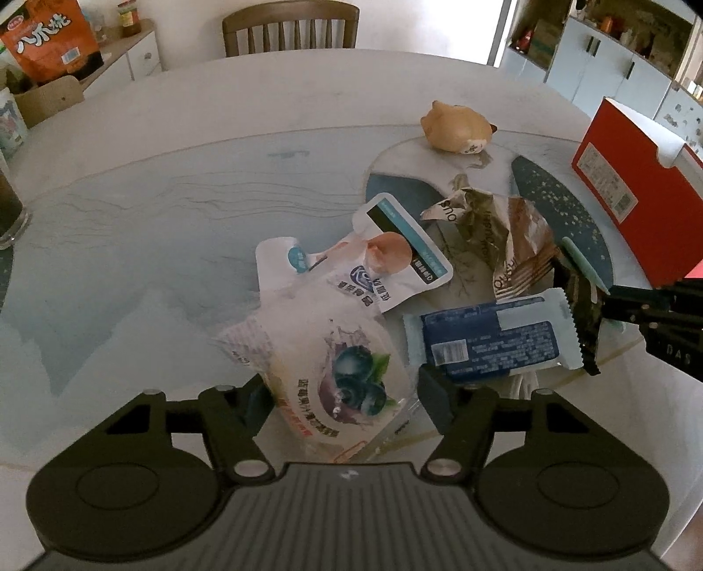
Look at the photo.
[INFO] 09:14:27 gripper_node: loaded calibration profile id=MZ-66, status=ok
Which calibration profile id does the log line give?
MZ-66
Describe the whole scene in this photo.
A black gripper is held over a large round table with a grey landscape-like pattern. Several snack packets and wrappers lie in the middle, with a small tan object behind them and a red box to the right. A wooden chair and white cabinets are in the background.
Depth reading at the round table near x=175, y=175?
25.6 centimeters
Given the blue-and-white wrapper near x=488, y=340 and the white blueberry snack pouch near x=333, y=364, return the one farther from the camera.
the blue-and-white wrapper
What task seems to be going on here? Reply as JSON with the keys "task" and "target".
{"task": "picking up or sorting packets on a table", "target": "snack packets and wrappers"}
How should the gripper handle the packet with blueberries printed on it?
Grip it gently, without crushing it.
